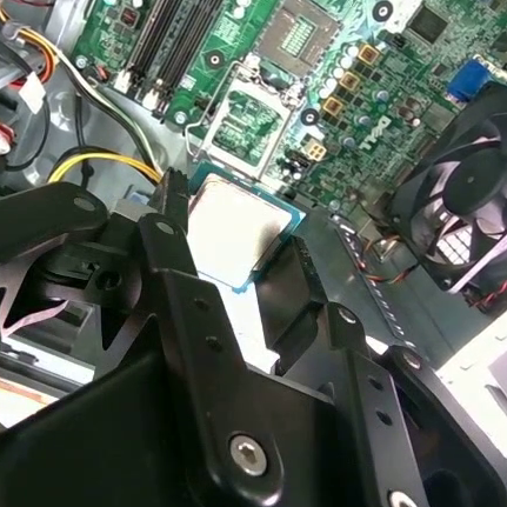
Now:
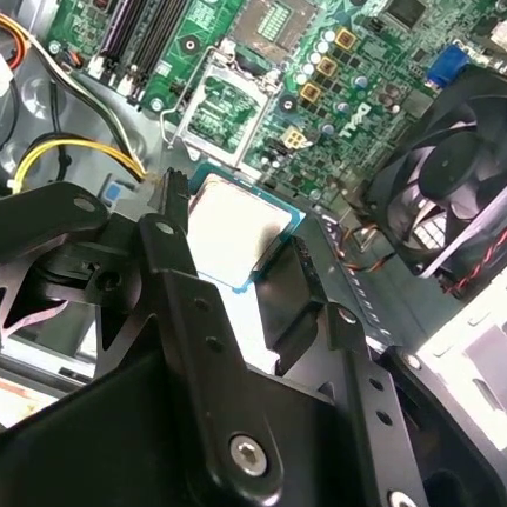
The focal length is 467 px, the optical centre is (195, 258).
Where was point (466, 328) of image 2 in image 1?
[493, 343]
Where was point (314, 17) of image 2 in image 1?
[338, 32]
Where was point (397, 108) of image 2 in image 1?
[417, 122]
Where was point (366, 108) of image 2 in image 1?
[386, 121]
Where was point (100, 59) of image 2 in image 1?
[128, 74]
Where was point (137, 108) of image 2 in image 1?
[160, 121]
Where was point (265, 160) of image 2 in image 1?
[286, 172]
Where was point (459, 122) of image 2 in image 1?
[481, 138]
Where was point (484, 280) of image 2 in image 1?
out of view
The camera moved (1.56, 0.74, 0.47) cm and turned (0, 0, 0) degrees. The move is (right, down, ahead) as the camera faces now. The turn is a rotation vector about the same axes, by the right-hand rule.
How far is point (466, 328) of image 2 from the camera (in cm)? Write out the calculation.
In image 1: (493, 343)
Lens distortion: small
Without the rotation = (493, 343) rotated by (0, 0, 0) degrees = (493, 343)
Shift in x = 493 − 466 = 27 px
Pixels from centre = 493 − 195 = 298 px
Depth = (focal length × move right − pixels from centre × move ahead) ÷ shift = (467 × 1.56 − 298 × 0.47) ÷ 27 = (728.52 − 140.06) ÷ 27 = 588.46 ÷ 27 = 21.8 cm
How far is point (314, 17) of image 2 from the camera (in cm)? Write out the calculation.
In image 1: (338, 32)
Lens distortion: small
Without the rotation = (338, 32) rotated by (0, 0, 0) degrees = (338, 32)
Shift in x = 338 − 314 = 24 px
Pixels from centre = 338 − 195 = 143 px
Depth = (focal length × move right − pixels from centre × move ahead) ÷ shift = (467 × 1.56 − 143 × 0.47) ÷ 24 = (728.52 − 67.21) ÷ 24 = 661.31 ÷ 24 = 27.6 cm
